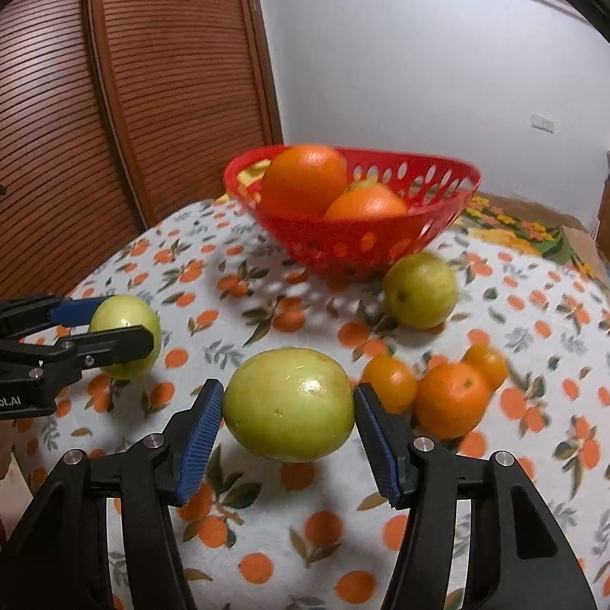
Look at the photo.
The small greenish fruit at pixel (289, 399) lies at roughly 98 millimetres from the camera.
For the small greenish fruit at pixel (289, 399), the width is 51 millimetres.
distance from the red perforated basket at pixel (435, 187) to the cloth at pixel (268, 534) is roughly 362 millimetres
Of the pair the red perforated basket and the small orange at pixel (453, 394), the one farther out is the red perforated basket.
